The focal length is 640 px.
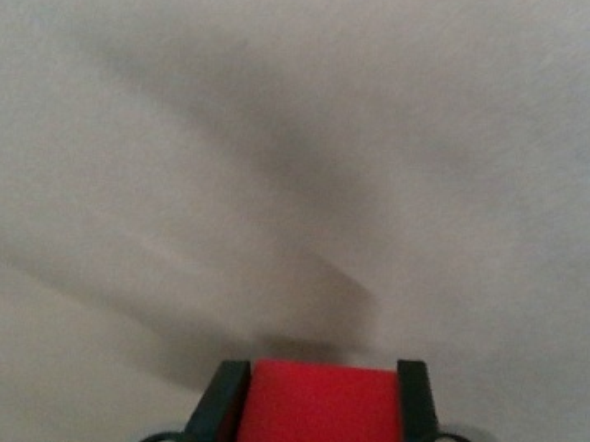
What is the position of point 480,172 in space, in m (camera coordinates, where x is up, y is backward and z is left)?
(0.011, -0.142, -0.042)

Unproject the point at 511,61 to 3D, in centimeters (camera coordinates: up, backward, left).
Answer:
(3.4, -13.0, -4.6)

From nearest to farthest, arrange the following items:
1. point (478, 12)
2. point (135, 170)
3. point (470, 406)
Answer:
point (478, 12) < point (135, 170) < point (470, 406)

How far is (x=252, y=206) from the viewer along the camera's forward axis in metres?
0.153

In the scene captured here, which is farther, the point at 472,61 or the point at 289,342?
the point at 289,342

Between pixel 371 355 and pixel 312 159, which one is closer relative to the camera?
pixel 312 159

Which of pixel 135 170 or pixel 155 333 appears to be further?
pixel 155 333

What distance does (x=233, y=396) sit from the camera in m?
0.146

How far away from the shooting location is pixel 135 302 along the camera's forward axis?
0.169 m

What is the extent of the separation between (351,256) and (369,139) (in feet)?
0.099

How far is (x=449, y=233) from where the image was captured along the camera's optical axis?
150 mm

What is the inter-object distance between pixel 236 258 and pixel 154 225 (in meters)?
0.021

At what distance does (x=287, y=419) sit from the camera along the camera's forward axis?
0.139 meters

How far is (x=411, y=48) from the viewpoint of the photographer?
13.2 centimetres

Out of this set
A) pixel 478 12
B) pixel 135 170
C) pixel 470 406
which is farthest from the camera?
pixel 470 406

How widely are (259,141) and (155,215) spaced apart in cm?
3.2

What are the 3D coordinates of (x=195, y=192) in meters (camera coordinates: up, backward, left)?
(0.007, -0.153, 0.023)

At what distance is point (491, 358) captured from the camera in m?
0.164

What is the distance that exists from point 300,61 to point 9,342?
0.110 meters

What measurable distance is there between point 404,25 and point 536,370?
96 mm

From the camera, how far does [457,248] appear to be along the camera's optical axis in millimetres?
151

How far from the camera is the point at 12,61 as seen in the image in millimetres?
144
